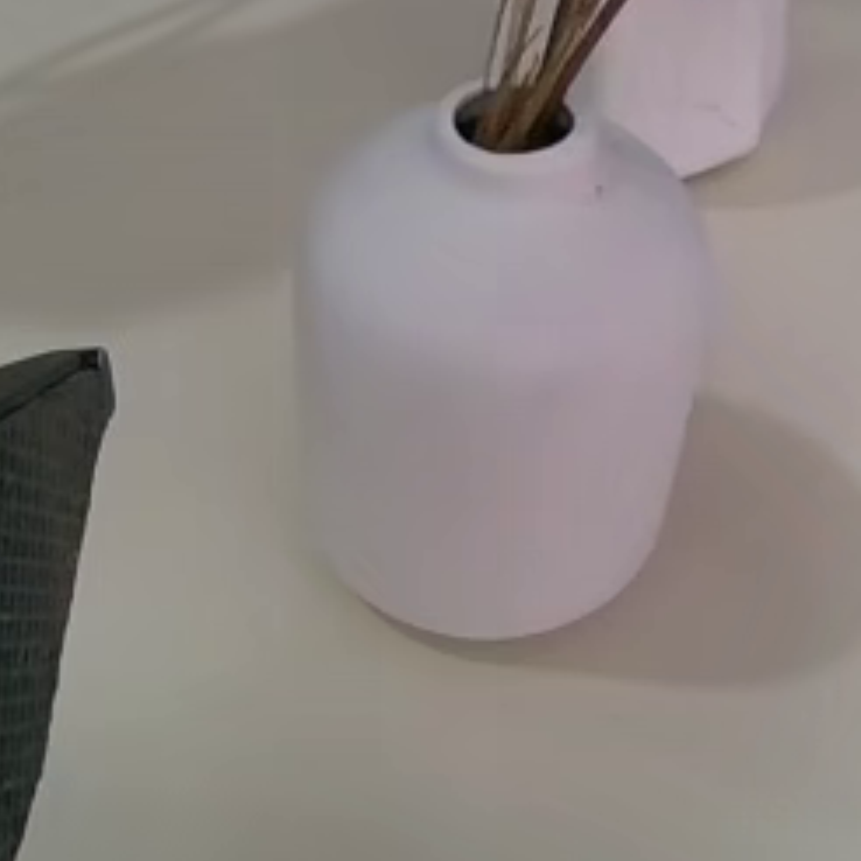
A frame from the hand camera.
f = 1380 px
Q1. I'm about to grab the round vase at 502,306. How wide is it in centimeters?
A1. Something like 6.7 cm.

